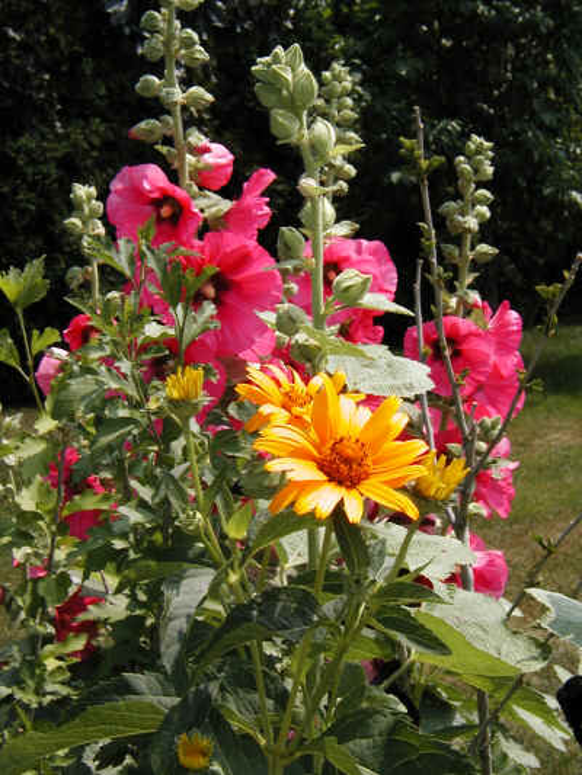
Q: How far is pixel 290,418 located from the green leaf at 480,637, in cm?
A: Somewhere around 17.1cm.
Q: How far away does the flower center disc at 347,463 sit from the point where this was shot, in cm?
A: Its depth is about 55.9cm.
Q: distance from camera to the green leaf at 480,637, in cm?
A: I'd say 64.1cm.
Q: the depth at the yellow false sunflower at 344,457, in cm?
A: Roughly 56.0cm from the viewpoint.
Q: Which one's nearer, pixel 34,608 or pixel 333,529?
A: The closer one is pixel 333,529.
Q: How far back from the lens is pixel 201,573, in cm?
A: The camera is 58.8cm from pixel 201,573.
Q: Find the depth of pixel 290,418. (Unit: cm)
A: Pixel 290,418 sits about 57.9cm away.
